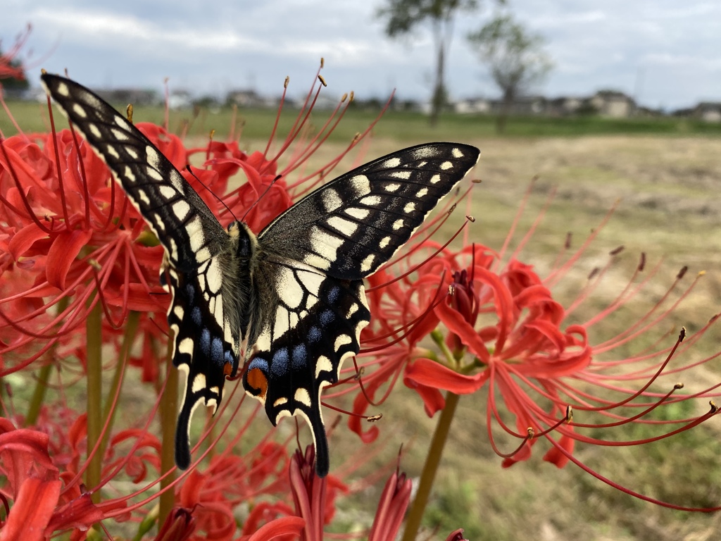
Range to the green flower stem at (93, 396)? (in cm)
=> That's 24.6 cm.
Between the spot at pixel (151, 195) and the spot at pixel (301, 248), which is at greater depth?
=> That's the spot at pixel (301, 248).
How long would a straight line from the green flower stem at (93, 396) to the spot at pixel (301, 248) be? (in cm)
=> Around 8.0 cm, point to point.
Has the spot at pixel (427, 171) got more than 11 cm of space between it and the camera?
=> yes
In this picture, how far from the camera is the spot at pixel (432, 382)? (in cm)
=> The spot at pixel (432, 382) sits about 26.2 cm away.
